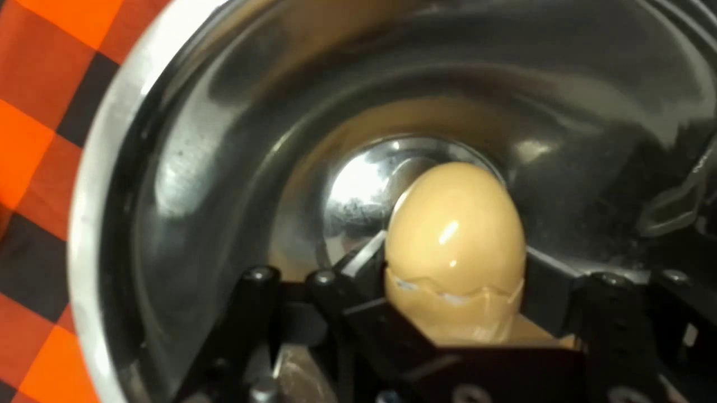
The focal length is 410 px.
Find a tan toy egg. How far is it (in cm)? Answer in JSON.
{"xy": [454, 223], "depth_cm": 13.1}
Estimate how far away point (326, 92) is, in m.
0.157
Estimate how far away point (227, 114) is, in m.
0.139
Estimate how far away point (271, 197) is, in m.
0.168
